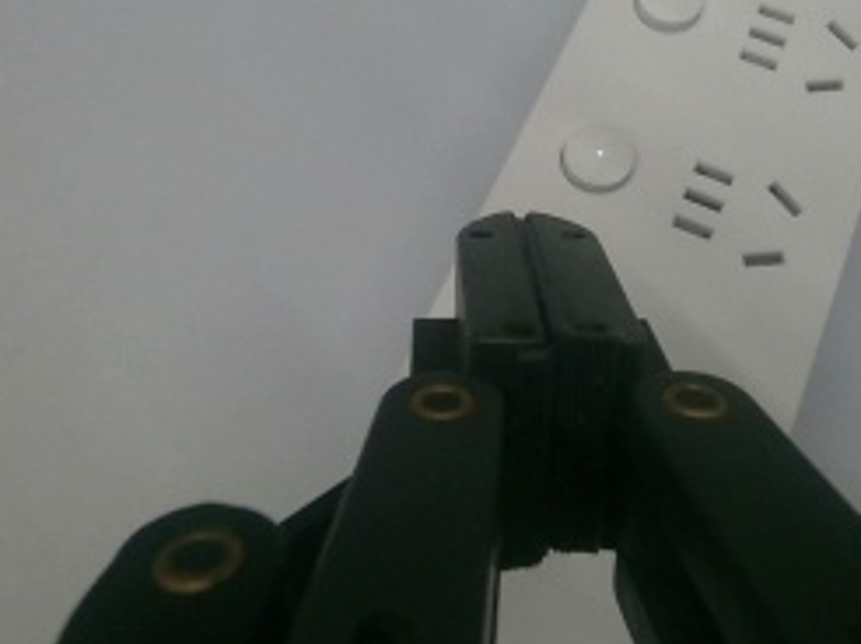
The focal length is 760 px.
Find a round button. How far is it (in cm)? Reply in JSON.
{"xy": [600, 159], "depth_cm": 15.3}
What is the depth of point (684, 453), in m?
0.06
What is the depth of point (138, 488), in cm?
16.4
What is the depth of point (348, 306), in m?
0.18
